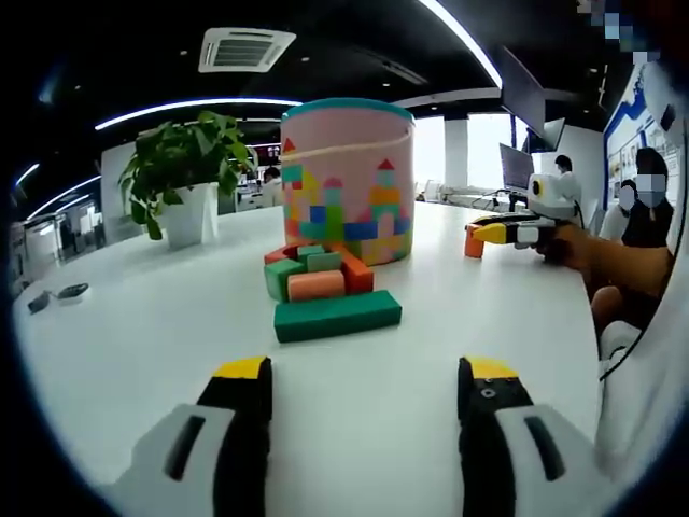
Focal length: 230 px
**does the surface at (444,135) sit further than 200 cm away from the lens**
yes

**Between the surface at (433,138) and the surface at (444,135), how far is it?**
Going straight from the surface at (444,135) to the surface at (433,138) covers 25.8 cm.

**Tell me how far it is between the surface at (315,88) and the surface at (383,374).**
The 3D distance between the surface at (315,88) and the surface at (383,374) comes to 456.6 cm.

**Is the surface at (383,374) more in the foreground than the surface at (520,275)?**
yes

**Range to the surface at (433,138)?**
The depth of the surface at (433,138) is 404.4 cm.

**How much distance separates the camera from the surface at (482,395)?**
Looking through the camera, the surface at (482,395) is about 6.4 cm away.

